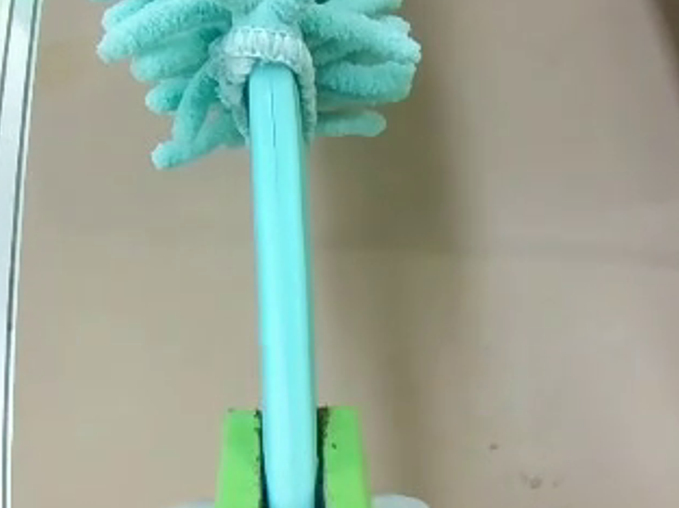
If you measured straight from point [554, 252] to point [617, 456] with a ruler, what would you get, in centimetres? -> 10.4 centimetres
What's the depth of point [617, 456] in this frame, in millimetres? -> 346 millimetres
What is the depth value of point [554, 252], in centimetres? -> 38.5 centimetres
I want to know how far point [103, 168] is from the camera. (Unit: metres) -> 0.488 metres
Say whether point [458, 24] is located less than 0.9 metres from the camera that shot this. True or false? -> True
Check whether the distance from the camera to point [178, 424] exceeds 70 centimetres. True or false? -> False
